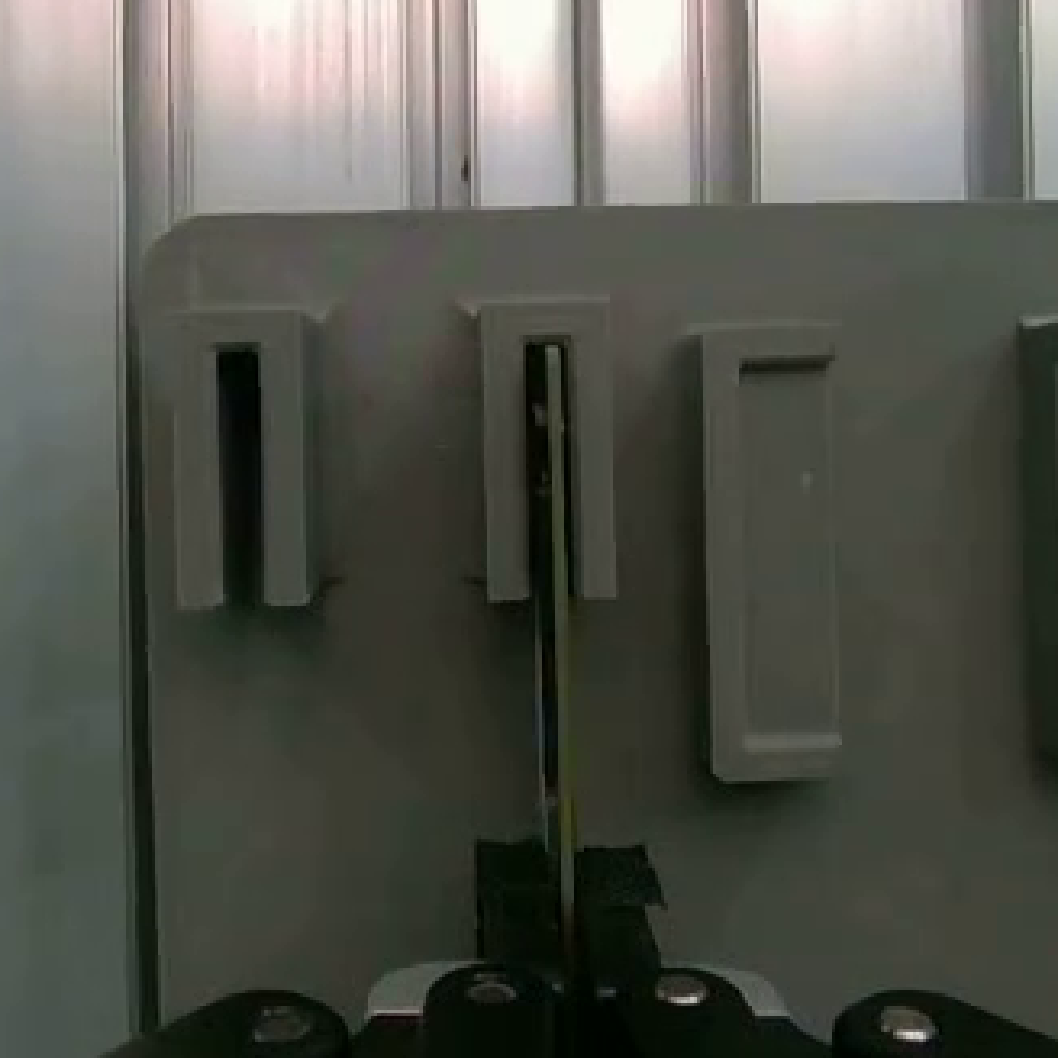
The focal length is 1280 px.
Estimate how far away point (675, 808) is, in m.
0.172
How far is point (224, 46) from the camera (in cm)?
17.8
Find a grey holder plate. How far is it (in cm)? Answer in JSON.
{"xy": [985, 695], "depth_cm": 17.3}
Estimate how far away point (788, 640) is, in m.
0.164
